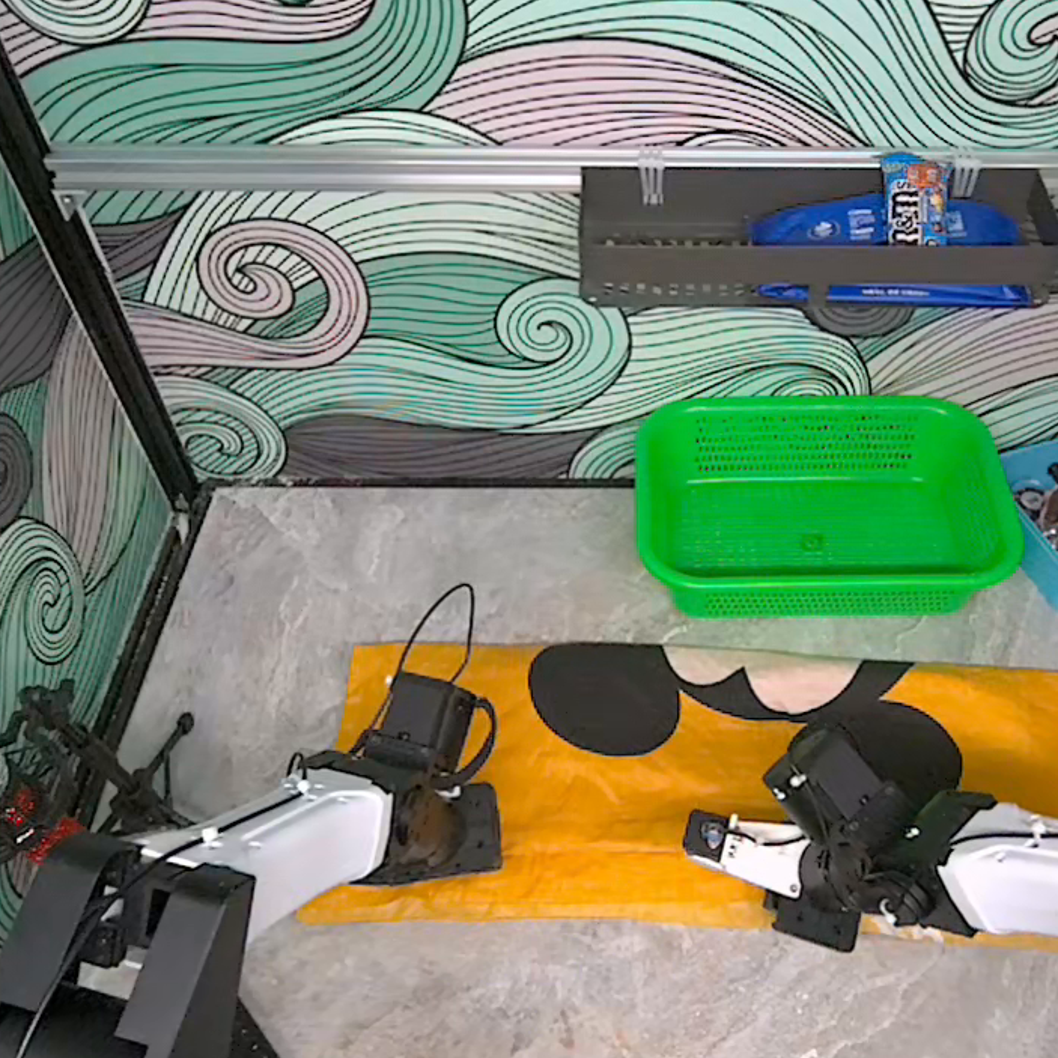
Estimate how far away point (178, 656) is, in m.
1.09
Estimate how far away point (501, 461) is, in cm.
124.9
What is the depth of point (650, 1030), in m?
0.85
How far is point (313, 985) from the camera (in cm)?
87.7
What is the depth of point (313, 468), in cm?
126.6
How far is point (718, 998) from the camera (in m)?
0.87
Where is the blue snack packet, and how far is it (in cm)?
(917, 203), 91.5 cm
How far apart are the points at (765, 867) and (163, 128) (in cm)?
81.1
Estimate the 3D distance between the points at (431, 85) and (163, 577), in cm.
61.8
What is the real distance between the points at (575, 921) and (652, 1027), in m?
0.11
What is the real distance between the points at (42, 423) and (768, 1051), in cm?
83.9
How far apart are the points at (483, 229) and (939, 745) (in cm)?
65.3
